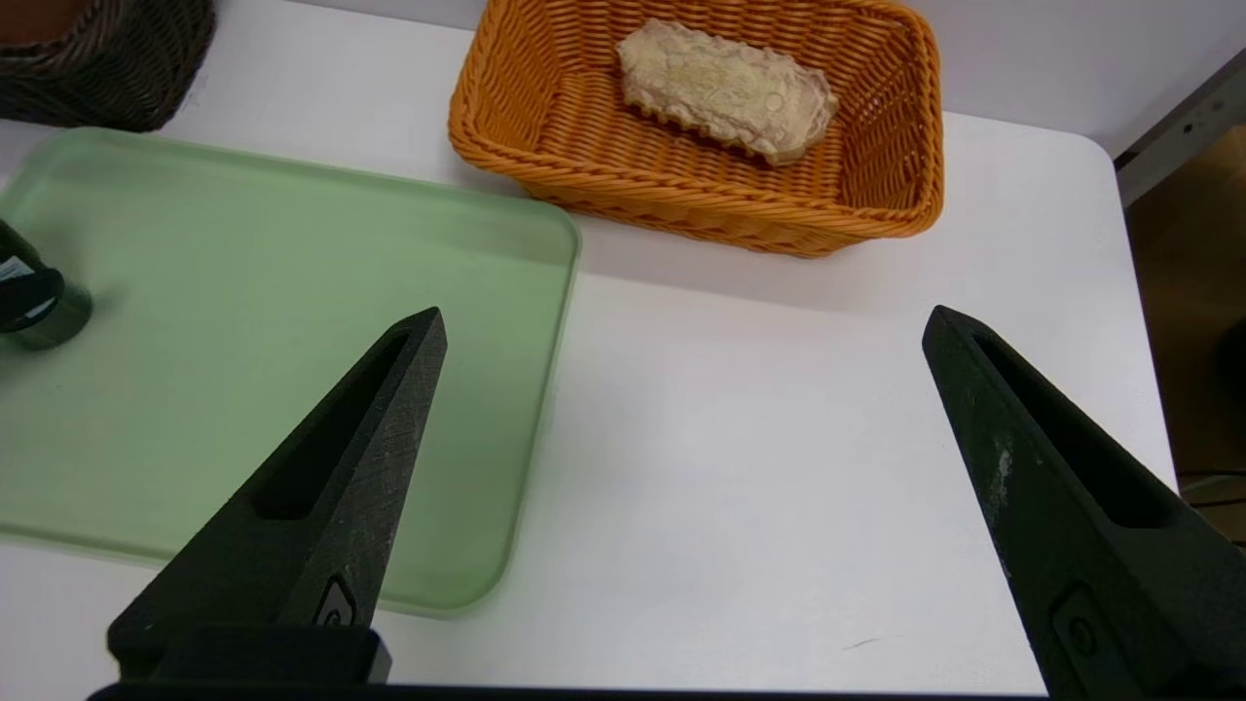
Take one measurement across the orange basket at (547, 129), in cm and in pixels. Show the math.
Actual span: about 30.0 cm
Edges: (450, 128), (941, 128)
Span in pixels = 941 - 450 = 491 px
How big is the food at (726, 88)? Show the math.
Actual span: about 15.7 cm
Edges: (617, 45), (825, 128)
Span in pixels = sqrt((825 - 617)^2 + (128 - 45)^2) = 224 px
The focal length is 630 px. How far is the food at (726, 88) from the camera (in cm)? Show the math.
Depth = focal length * actual span / span in pixels = 630 * 15.7 / 224 = 44.2 cm
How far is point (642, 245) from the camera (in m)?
0.444
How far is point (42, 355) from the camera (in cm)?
38.0
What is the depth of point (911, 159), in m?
0.396
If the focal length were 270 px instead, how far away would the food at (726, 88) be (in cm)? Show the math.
Depth = focal length * actual span / span in pixels = 270 * 15.7 / 224 = 18.9 cm
